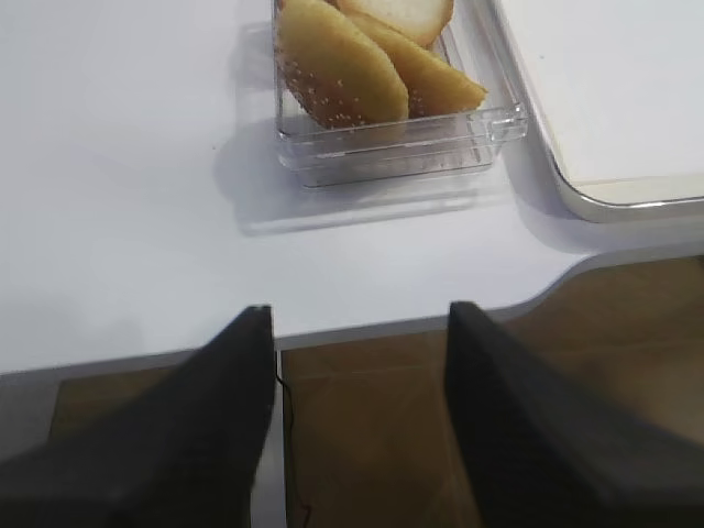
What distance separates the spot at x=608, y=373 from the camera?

about 105.3 centimeters

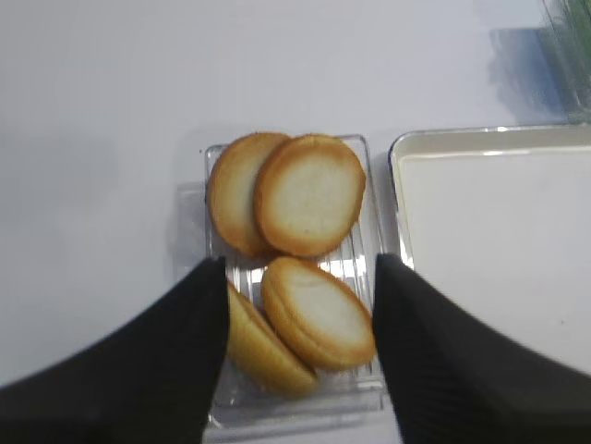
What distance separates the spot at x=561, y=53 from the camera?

about 44.2 centimeters

